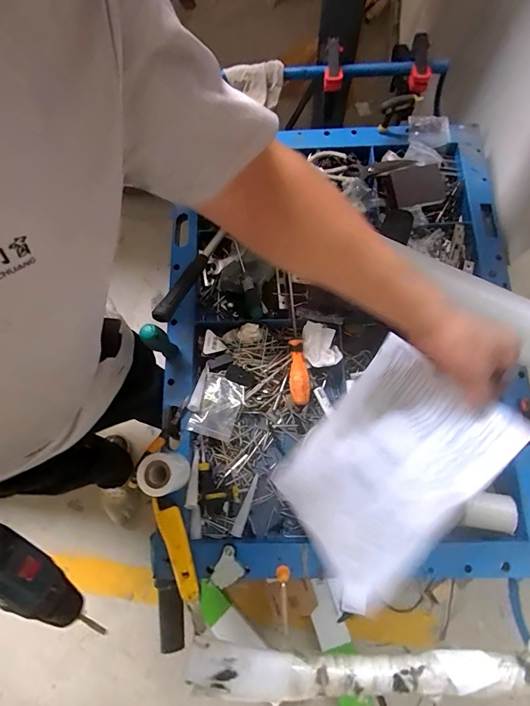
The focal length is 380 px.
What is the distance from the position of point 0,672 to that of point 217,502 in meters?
1.228

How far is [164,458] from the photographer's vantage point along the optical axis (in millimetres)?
526

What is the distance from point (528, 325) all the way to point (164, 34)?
1.599 feet

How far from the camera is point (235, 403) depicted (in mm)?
611

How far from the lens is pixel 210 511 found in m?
0.597

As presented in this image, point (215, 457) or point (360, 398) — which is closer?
point (360, 398)

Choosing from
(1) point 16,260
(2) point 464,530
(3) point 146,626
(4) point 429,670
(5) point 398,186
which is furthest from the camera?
(3) point 146,626

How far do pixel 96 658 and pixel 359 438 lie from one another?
1.276 metres

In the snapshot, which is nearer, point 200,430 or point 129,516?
point 200,430

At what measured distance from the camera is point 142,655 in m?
1.207

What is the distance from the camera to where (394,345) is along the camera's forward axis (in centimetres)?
51.4

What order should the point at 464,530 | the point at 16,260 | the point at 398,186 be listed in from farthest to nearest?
the point at 398,186, the point at 464,530, the point at 16,260

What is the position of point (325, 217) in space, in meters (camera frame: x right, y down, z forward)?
(0.056, -0.126, 0.349)

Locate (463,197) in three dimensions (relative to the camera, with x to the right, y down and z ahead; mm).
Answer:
(360, -282, 683)

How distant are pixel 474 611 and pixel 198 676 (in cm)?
112.6

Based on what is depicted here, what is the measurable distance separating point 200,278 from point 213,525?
1.367ft

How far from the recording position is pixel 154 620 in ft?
4.042

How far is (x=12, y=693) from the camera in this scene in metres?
1.162

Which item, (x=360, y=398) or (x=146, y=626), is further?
(x=146, y=626)

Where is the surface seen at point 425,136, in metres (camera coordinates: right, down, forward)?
(0.302, -0.407, 0.706)

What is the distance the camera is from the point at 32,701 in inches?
45.60

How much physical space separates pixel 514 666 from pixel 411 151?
2.638 feet

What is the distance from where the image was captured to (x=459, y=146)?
70.4cm
